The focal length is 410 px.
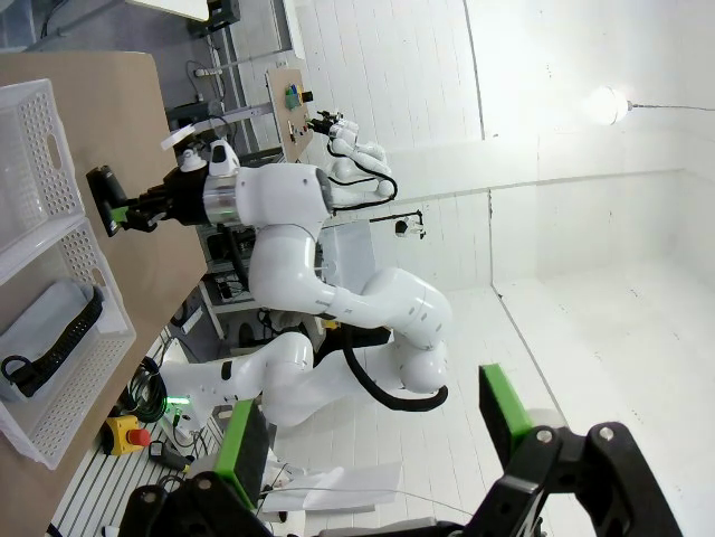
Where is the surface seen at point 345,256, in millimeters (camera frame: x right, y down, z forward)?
(-29, -115, 2311)

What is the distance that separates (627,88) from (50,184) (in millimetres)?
4375

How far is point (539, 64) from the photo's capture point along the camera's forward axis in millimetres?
3054

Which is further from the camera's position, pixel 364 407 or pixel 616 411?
pixel 364 407

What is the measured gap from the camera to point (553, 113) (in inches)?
127.63

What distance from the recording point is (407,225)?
3006mm

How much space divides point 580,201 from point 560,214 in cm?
25.5

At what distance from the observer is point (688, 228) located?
3263 millimetres

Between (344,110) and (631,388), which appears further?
(344,110)

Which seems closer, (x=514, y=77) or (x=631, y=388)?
(x=631, y=388)

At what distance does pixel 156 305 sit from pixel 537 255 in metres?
3.891

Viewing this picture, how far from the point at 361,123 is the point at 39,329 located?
3421mm

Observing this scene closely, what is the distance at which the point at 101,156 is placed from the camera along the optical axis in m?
0.632

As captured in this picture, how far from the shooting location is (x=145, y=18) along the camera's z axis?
2.060m

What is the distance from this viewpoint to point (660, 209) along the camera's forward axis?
3.460 m

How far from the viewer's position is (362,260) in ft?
7.548

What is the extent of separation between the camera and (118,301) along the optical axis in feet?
1.764

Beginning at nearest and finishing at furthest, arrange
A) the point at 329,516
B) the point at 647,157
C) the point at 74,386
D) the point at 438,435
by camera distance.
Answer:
1. the point at 74,386
2. the point at 329,516
3. the point at 438,435
4. the point at 647,157

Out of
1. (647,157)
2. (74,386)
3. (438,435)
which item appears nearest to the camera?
(74,386)

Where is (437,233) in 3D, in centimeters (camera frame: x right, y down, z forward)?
(84.8, -42.8, 389.7)

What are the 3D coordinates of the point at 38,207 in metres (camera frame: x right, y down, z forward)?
(-0.458, -0.102, 0.463)

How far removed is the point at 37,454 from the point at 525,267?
423.4 cm

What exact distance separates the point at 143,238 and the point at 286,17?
8.861 ft
